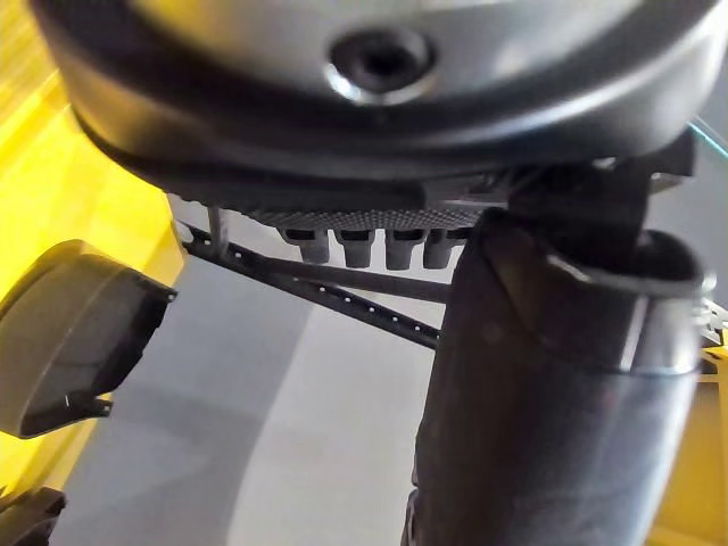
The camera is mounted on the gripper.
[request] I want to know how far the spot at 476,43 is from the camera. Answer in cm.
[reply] The spot at 476,43 sits 4.0 centimetres from the camera.
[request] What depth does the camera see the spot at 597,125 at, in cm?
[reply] Relative to the camera, the spot at 597,125 sits at a depth of 4.6 centimetres.
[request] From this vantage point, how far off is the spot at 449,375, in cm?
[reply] The distance between the camera and the spot at 449,375 comes out to 6.3 centimetres.
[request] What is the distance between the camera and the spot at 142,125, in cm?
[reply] In camera coordinates, the spot at 142,125 has a depth of 4.7 centimetres.
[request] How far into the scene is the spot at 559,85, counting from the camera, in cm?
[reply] The spot at 559,85 is at a depth of 4.2 centimetres.
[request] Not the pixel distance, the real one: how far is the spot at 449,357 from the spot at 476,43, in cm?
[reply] The distance separating the spot at 449,357 and the spot at 476,43 is roughly 4.8 centimetres.
